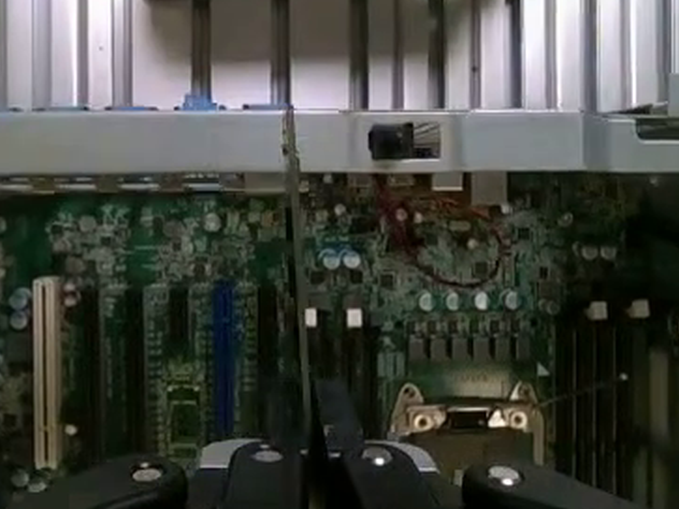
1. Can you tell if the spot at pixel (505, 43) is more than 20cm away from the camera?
Yes.
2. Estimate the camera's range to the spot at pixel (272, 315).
The depth is 35.0cm.
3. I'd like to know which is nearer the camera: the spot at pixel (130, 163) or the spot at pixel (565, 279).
The spot at pixel (130, 163) sits closer.
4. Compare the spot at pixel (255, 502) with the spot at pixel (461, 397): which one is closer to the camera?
That would be the spot at pixel (255, 502).
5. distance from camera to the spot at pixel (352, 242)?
About 35.7cm.
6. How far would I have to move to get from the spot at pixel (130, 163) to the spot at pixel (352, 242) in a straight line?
I get 17.8cm.
